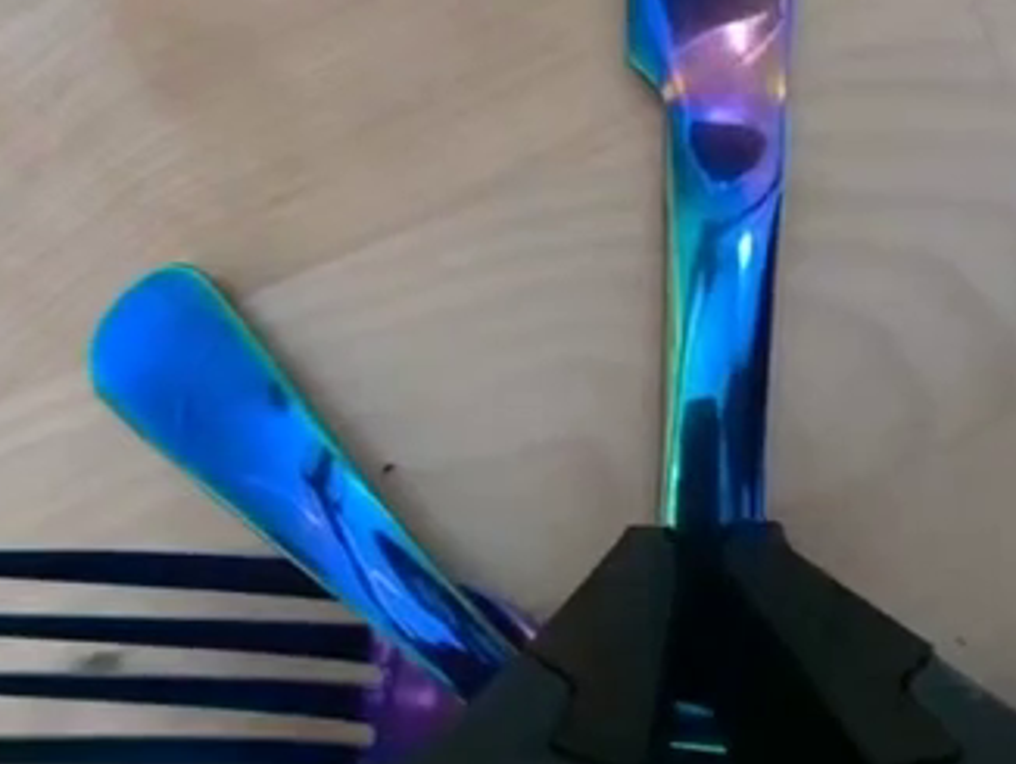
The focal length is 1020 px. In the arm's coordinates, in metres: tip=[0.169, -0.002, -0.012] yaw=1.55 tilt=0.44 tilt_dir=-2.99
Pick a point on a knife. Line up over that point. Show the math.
Knife: at (709, 101)
Where the gripper would land: (691, 550)
Error right in the picture ~ 0.002 m
Error up in the picture ~ 0.049 m
Picture right, in the arm's axes = (cos(yaw), sin(yaw)) = (cos(1.55), sin(1.55)) = (0.021, 1.000)
Picture up, in the arm's axes = (-sin(yaw), cos(yaw)) = (-1.000, 0.021)
Move = error right * picture right + error up * picture up = 0.002 * (0.021, 1.000) + 0.049 * (-1.000, 0.021) = (-0.049, 0.003) m
New position = tip + move = (0.169, -0.002) + (-0.049, 0.003) = (0.120, 0.001) m
Length of the move = sqrt((-0.049)**2 + 0.003**2) = 0.049 m
Lined up before the move (within 0.02 m)? 0.049 >= 0.02, so no
